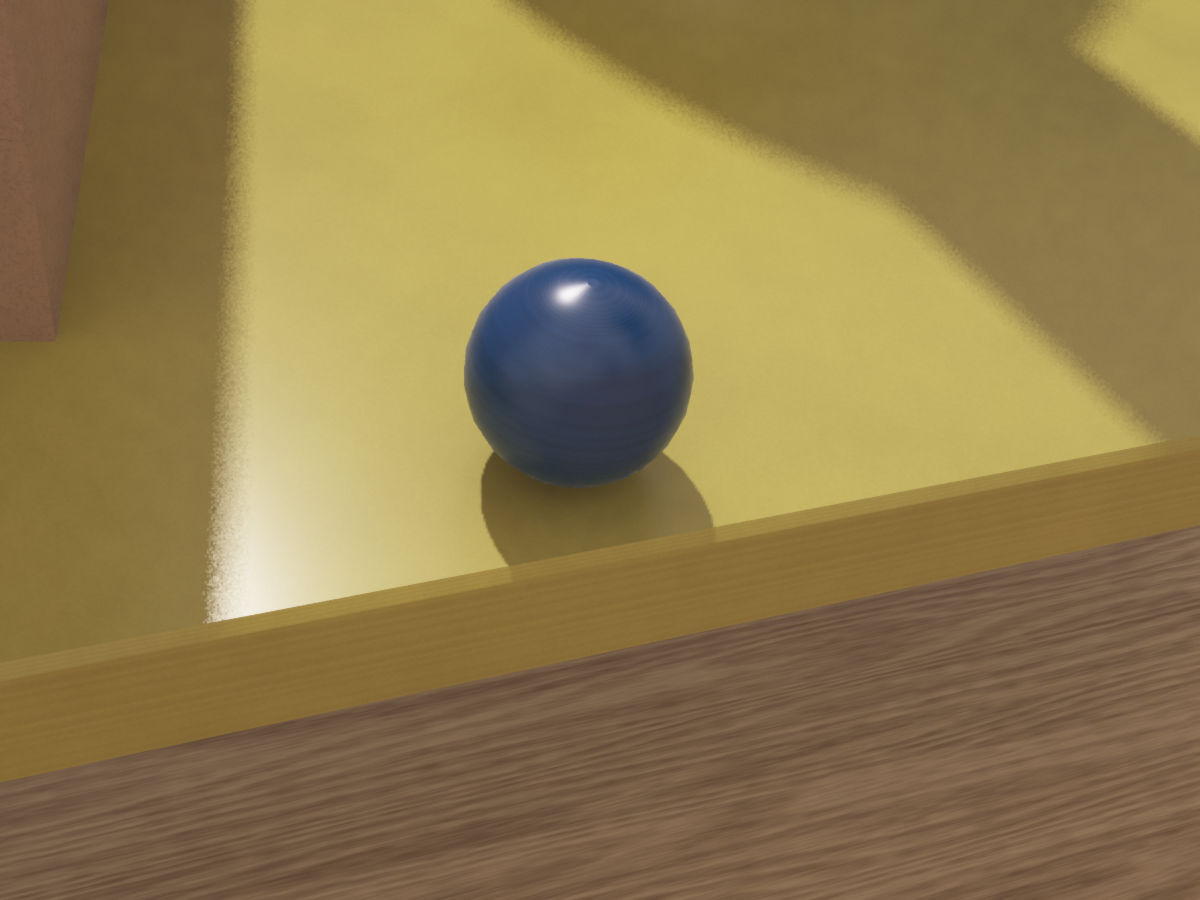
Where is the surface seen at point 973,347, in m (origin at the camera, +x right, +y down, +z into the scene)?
(0.078, -0.021, 0.316)

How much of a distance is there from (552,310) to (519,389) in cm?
1.4

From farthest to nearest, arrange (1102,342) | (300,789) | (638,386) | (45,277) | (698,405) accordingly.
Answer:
(300,789)
(1102,342)
(698,405)
(45,277)
(638,386)

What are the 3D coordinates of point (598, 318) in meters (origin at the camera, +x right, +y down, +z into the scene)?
(0.000, -0.021, 0.245)

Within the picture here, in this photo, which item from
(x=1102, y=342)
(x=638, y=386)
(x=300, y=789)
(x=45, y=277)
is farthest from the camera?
(x=300, y=789)

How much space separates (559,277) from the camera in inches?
9.87

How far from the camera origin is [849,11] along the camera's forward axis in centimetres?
41.6

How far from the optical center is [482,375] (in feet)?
0.82

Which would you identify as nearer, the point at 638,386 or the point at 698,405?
the point at 638,386

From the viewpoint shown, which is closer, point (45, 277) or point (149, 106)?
point (45, 277)

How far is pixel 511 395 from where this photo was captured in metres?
0.25

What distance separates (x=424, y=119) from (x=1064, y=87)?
173mm

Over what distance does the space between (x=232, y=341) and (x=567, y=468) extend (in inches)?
3.02

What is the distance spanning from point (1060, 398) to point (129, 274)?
0.616 ft

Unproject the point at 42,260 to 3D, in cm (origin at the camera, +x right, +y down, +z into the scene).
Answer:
(-9.8, -3.3, 26.7)

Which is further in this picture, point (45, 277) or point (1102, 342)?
point (1102, 342)

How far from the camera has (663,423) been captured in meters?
0.25

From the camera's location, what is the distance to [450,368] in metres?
0.29

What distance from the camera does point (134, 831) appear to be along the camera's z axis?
1234 mm

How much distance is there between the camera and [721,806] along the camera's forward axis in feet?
4.35

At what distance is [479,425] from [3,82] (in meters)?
0.09

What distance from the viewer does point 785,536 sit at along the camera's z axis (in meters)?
0.28
